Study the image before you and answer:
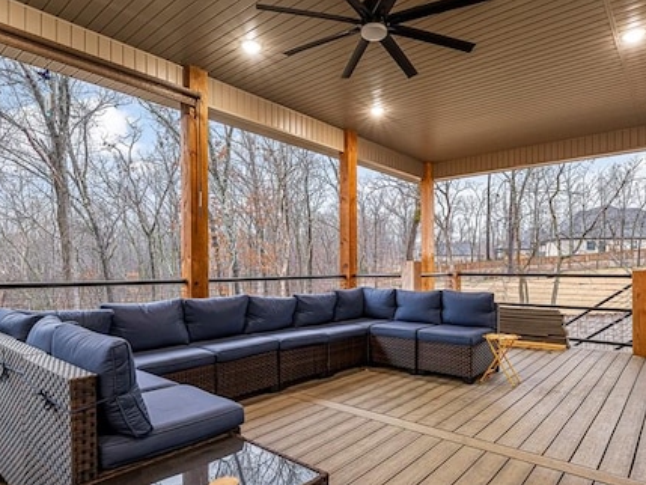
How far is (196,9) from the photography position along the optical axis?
3.66 m

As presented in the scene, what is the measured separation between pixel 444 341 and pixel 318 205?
225 inches

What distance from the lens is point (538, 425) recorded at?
109 inches

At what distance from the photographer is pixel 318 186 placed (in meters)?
9.32

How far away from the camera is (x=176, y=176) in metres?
7.35

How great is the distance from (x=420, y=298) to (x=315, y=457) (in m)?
2.74

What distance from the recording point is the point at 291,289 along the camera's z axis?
888cm

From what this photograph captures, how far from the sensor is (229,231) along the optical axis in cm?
826

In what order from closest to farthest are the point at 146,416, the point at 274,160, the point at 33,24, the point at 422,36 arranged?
the point at 146,416
the point at 422,36
the point at 33,24
the point at 274,160

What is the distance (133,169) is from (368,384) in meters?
5.14

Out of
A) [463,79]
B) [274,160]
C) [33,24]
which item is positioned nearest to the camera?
[33,24]

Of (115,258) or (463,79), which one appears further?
(115,258)

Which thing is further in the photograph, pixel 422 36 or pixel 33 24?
pixel 33 24

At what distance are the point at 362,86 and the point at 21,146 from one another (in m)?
4.32

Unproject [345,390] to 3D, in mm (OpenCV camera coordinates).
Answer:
(222, 1396, 3790)

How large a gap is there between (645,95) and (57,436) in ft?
21.2

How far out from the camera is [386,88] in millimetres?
5020

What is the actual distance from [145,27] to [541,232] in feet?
30.6

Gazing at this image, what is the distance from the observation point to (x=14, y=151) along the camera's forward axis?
5659 millimetres

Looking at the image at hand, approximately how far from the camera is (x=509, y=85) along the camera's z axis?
4.80 metres

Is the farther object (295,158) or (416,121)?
(295,158)

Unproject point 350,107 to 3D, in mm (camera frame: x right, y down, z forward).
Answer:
(392, -1781, 5679)

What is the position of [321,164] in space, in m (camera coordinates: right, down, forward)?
(0.01, -1.68, 9.33)
